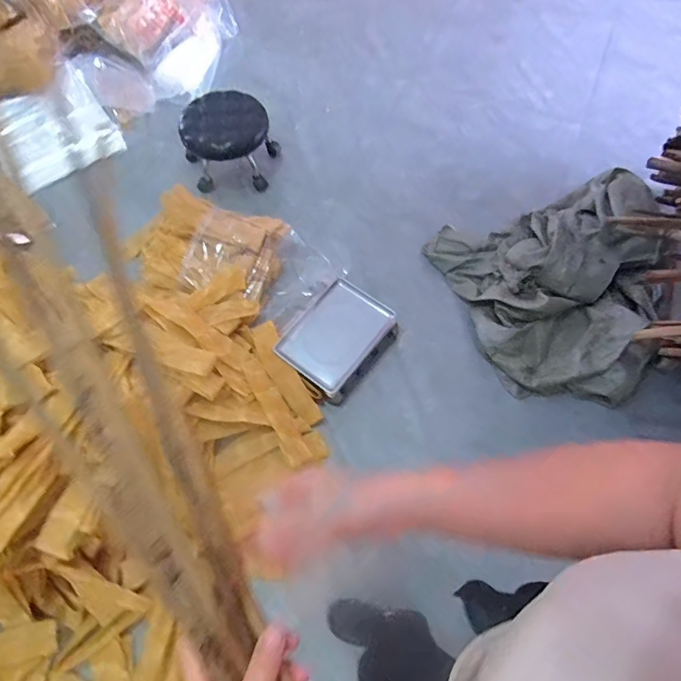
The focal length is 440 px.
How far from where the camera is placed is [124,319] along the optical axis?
48.15 inches

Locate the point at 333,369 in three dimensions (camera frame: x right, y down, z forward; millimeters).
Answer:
(-23, 91, 1366)

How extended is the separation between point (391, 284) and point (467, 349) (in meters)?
0.349

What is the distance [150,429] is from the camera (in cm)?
119.4

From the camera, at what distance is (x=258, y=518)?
1233 millimetres

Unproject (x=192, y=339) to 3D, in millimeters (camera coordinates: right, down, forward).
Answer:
(-442, -3, 1315)

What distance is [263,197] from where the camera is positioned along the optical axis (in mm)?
1797

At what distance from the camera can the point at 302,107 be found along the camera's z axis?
1.971m

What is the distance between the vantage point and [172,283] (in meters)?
1.464

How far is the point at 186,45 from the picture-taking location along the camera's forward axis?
2018 millimetres

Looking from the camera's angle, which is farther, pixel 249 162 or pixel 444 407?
pixel 249 162

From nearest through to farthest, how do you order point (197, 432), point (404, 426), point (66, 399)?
point (66, 399) → point (197, 432) → point (404, 426)

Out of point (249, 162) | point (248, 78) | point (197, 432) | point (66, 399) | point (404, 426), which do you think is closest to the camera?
point (66, 399)

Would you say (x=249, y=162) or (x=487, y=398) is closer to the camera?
(x=487, y=398)

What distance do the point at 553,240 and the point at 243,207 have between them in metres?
1.172

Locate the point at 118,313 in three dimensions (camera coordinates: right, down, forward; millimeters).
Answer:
(-616, -76, 1223)

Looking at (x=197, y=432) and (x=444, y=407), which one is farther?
(x=444, y=407)

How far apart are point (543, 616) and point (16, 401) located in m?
1.222

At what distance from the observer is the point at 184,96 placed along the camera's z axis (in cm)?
193.7

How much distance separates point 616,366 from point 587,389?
0.108 meters

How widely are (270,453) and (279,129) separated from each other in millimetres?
1415

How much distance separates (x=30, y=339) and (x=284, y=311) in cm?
73.2

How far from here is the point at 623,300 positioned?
4.740 ft
